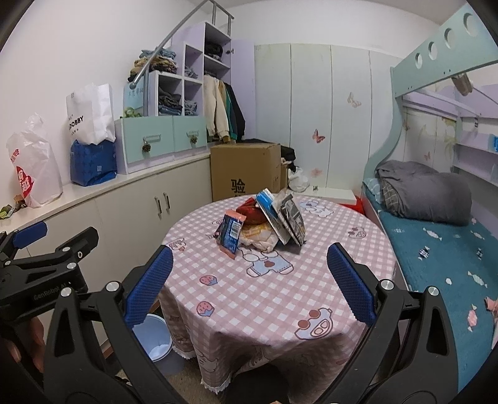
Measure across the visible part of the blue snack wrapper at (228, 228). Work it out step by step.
Physical size ~ 9.2 cm
Opposite edges: (222, 252), (234, 210)
Size in pixels = sqrt((234 - 222)**2 + (252 - 210)**2) = 44 px
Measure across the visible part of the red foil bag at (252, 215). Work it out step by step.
Physical size ~ 5.6 cm
Opposite edges: (243, 202), (258, 224)
Size in pixels = sqrt((258 - 243)**2 + (224 - 202)**2) = 27 px
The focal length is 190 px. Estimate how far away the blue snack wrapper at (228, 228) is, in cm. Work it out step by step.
Depth = focal length * physical size / size in pixels = 190 * 9.2 / 44 = 39.7 cm
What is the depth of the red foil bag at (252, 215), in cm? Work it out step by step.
Depth = focal length * physical size / size in pixels = 190 * 5.6 / 27 = 39.4 cm
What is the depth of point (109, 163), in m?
0.777
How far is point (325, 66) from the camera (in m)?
1.438
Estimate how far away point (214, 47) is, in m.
1.449
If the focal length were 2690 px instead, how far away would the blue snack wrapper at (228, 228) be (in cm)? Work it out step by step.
Depth = focal length * physical size / size in pixels = 2690 * 9.2 / 44 = 562.5 cm
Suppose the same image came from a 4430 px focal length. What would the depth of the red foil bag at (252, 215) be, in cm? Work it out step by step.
Depth = focal length * physical size / size in pixels = 4430 * 5.6 / 27 = 918.8 cm
